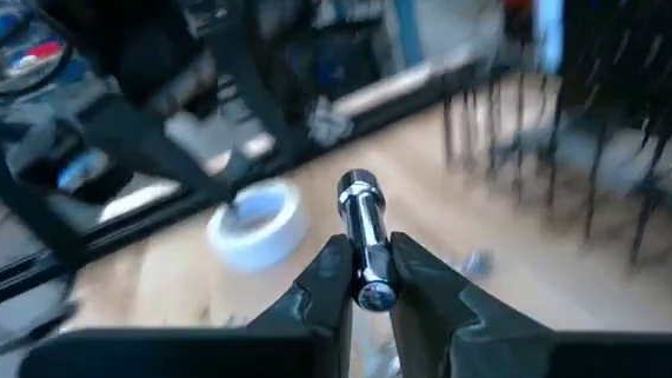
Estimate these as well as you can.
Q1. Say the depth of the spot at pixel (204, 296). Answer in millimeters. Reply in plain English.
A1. About 405mm from the camera.

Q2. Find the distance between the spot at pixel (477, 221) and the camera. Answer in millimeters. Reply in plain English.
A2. The camera is 368mm from the spot at pixel (477, 221).

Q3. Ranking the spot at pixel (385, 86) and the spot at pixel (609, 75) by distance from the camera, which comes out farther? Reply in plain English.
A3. The more distant is the spot at pixel (385, 86).

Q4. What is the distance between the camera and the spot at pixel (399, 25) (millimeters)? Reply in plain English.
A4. 2049mm or so.

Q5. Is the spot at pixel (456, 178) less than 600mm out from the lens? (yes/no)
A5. Yes

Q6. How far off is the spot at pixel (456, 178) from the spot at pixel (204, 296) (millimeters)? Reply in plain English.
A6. It comes to 307mm.

